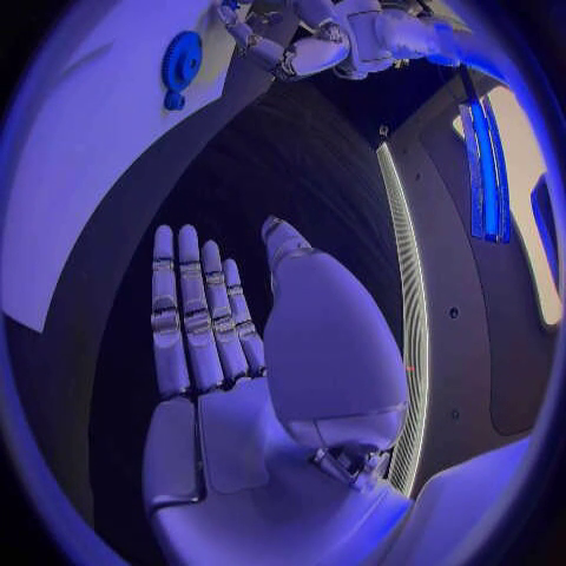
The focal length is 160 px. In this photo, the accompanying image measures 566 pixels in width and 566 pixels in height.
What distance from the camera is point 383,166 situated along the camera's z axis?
1.836m

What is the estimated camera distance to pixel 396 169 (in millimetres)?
1620

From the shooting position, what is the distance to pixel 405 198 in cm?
152.5

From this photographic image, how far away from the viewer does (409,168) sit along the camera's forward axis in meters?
1.418

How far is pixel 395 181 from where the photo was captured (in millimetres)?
1650
